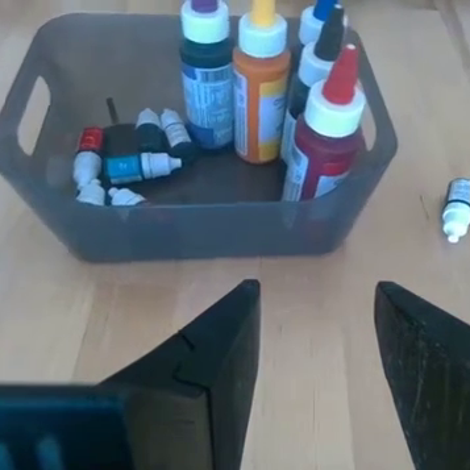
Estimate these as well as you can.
If a push sent the small red-labelled bottle at <327, 133> sliding toward the white cap at <204, 25>, which direction would it head from the camera's viewpoint, left or right?
Answer:
left
Looking at this photo, which side of the white cap at <204, 25> holds the small red-labelled bottle at <327, 133>, right or left?
Answer:
right
Which direction, right or left, would you tug the small white-capped bottle at <461, 186> to get it farther from the middle of the image?
Answer:
right
A horizontal line sweeps down the photo from the top edge. Which of the white cap at <204, 25> or the small white-capped bottle at <461, 186> does it touch first?
Answer:
the white cap
